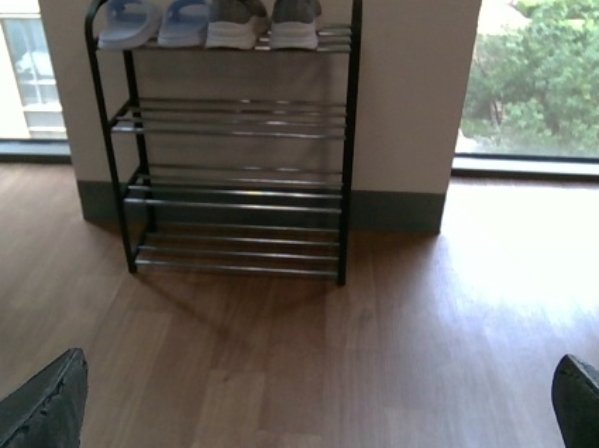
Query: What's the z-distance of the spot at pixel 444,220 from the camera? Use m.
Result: I'd say 1.515 meters.
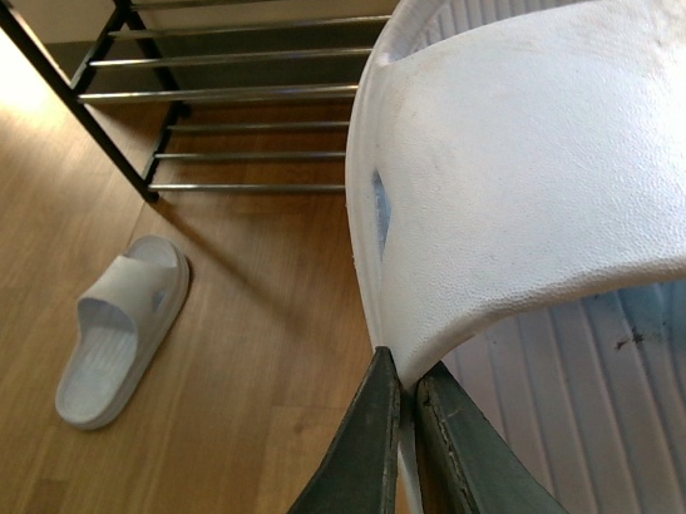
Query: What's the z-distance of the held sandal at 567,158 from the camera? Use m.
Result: I'd say 0.077 meters.
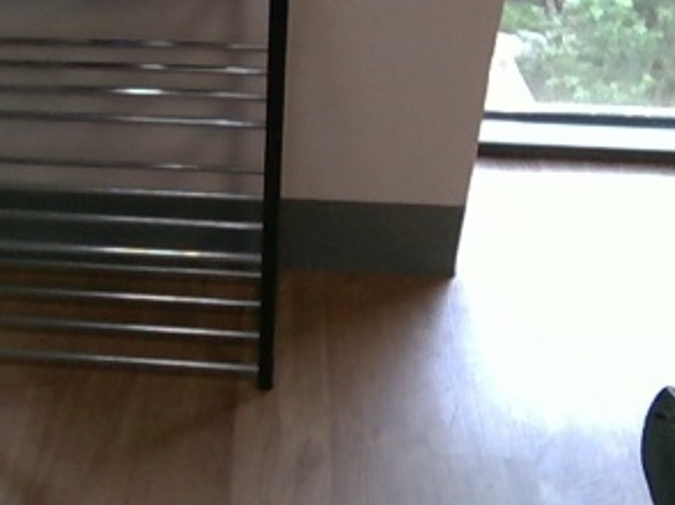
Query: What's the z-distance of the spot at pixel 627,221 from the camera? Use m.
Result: I'd say 1.453 meters.
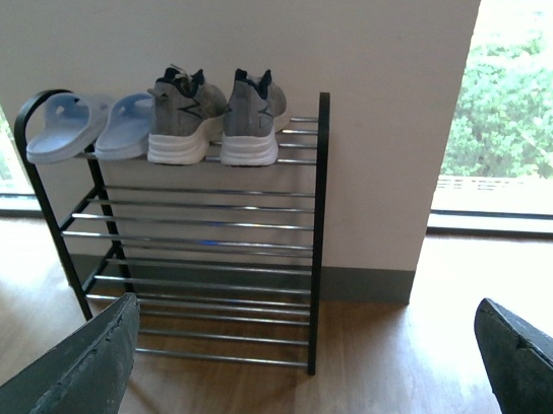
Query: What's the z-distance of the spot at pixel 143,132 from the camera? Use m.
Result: I'd say 0.631 meters.
